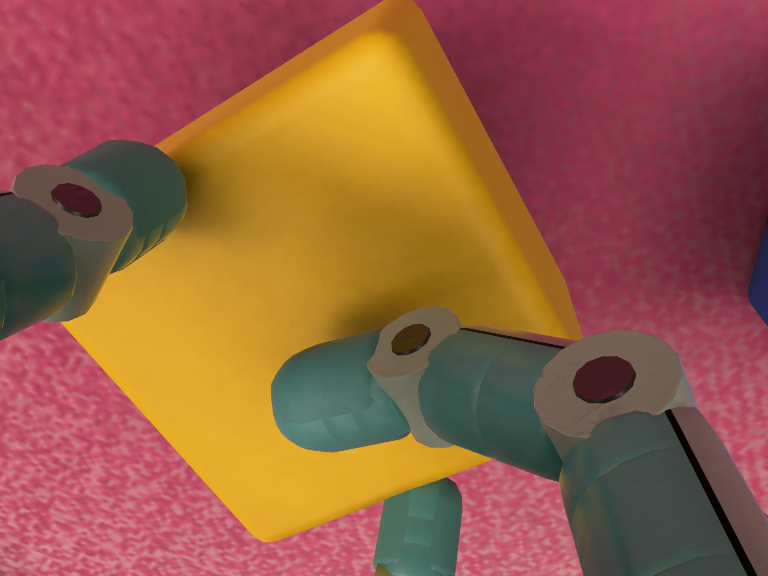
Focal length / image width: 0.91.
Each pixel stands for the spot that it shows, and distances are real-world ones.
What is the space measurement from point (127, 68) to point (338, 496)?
139 millimetres

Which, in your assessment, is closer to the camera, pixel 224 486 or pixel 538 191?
pixel 224 486

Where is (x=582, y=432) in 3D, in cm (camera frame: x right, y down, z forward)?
(2.2, 1.6, 7.7)

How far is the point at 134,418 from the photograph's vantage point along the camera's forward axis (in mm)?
284

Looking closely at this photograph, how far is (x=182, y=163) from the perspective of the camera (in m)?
0.124

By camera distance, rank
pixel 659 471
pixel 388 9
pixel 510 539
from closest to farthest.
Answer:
pixel 659 471
pixel 388 9
pixel 510 539

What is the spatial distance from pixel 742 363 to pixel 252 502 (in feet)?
0.640

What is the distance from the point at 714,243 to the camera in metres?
0.235

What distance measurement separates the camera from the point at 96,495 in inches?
12.16

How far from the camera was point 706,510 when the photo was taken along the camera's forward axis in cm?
6.4

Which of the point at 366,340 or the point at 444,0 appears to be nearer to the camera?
the point at 366,340

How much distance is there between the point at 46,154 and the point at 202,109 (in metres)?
0.054

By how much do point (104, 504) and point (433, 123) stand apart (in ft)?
0.875

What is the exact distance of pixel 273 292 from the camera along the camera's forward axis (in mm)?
133

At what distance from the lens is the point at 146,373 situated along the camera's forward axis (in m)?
0.145

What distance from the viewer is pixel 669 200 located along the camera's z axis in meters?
0.227

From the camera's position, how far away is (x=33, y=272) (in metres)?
0.085

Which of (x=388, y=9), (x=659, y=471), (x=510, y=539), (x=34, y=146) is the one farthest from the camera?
(x=510, y=539)

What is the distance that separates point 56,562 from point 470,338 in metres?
0.314

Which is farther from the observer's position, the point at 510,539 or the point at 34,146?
the point at 510,539

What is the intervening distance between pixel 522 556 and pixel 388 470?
204 mm

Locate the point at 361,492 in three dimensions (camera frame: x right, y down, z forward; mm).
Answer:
(-5, 46, 156)

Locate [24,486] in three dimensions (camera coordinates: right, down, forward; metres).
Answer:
(-0.158, 0.087, 0.307)
